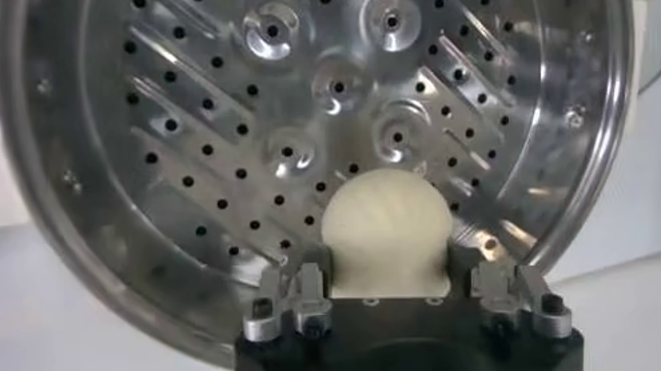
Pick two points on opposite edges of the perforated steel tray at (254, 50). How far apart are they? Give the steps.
Real size ~ 29.4 cm
Edge pixels: (6, 134), (618, 134)
Apparent size = 618 - 6 = 612 px
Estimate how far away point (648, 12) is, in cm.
47.4
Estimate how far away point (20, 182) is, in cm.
17.8
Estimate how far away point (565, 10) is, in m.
0.262
